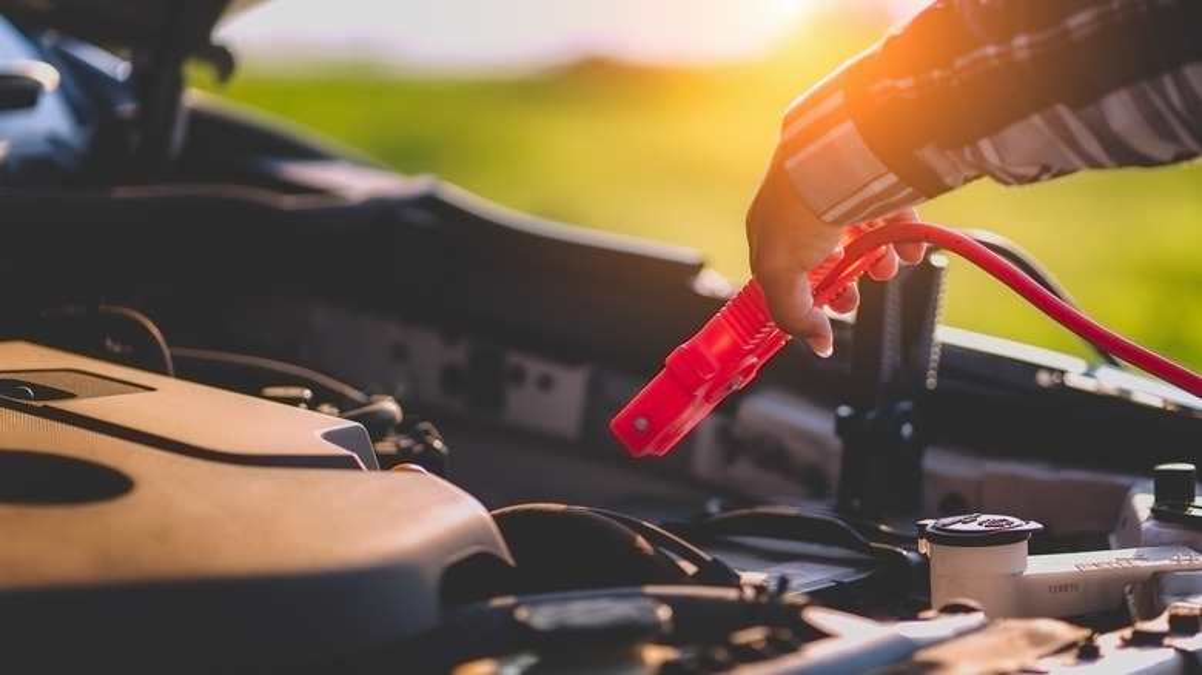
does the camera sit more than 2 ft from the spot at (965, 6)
Yes

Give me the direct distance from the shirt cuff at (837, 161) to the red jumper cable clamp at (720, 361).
0.5 ft

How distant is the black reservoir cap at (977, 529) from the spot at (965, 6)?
1.1 ft

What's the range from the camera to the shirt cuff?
4.4 ft

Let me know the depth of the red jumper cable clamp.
4.7 ft

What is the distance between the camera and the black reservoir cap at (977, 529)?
4.8 ft

